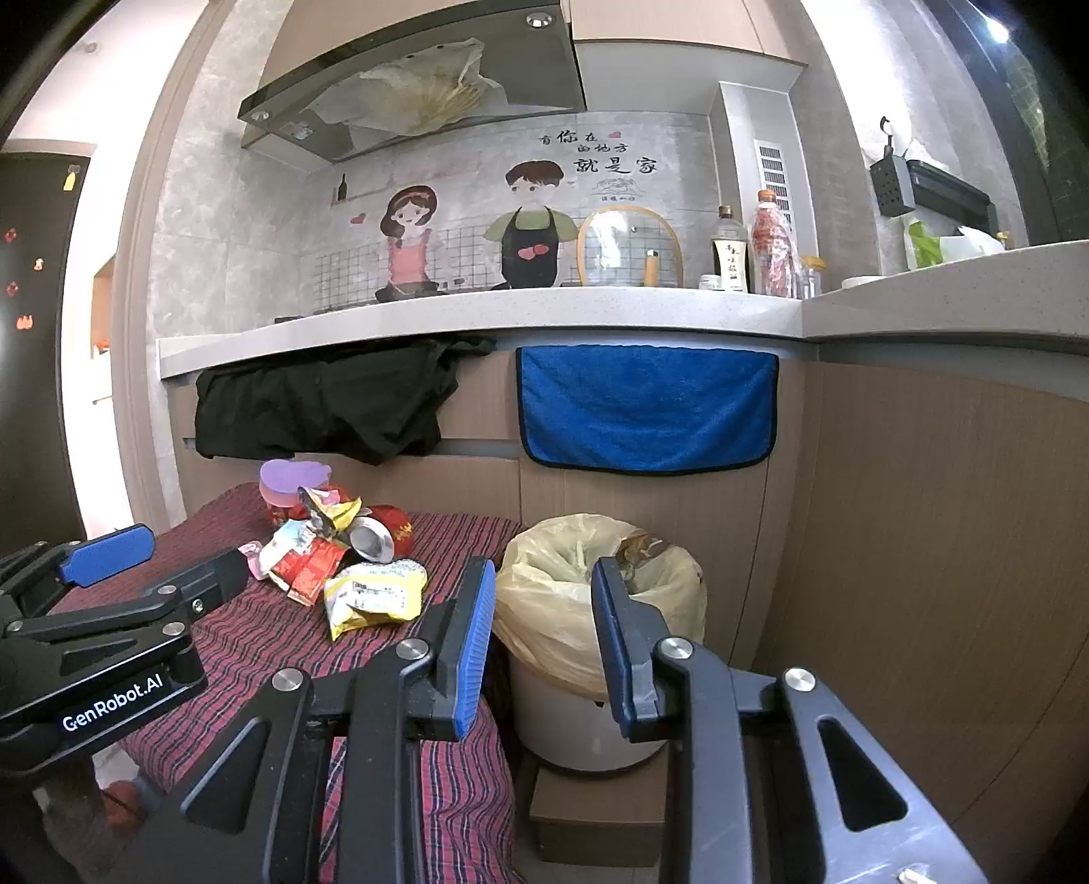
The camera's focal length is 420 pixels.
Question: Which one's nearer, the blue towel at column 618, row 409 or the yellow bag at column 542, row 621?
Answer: the yellow bag

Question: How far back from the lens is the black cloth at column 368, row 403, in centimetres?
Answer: 57.9 cm

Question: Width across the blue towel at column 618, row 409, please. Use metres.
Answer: 0.171 m

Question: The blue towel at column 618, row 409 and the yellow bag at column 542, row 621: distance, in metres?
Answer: 0.292 m

